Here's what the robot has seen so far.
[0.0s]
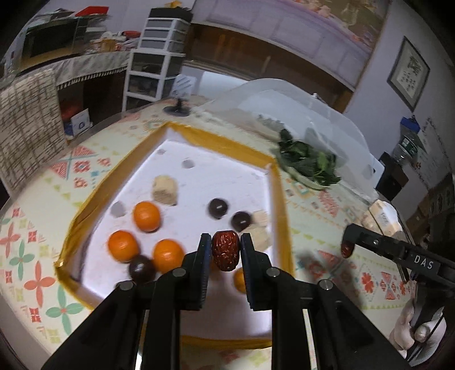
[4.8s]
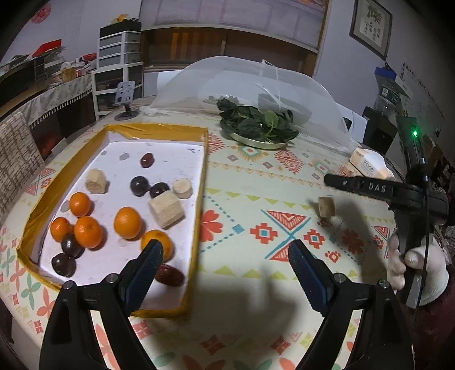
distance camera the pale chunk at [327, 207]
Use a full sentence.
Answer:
The pale chunk at [327, 207] appears at a camera distance of 23.8 cm.
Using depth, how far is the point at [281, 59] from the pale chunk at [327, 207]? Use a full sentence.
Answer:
The pale chunk at [327, 207] lies at a distance from the point at [281, 59] of about 153.3 cm.
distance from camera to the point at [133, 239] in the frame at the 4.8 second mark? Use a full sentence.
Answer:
From where the picture was taken, the point at [133, 239] in the frame at the 4.8 second mark is about 18.0 cm away.
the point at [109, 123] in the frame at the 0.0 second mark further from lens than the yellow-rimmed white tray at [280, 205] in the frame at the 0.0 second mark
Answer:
Yes.
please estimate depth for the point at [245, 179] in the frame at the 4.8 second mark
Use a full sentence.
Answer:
The camera depth at the point at [245, 179] in the frame at the 4.8 second mark is 29.8 cm.
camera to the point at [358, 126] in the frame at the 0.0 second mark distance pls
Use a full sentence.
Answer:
From the lens, the point at [358, 126] in the frame at the 0.0 second mark is about 120.1 cm away.
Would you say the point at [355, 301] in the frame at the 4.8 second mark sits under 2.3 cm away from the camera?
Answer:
No.
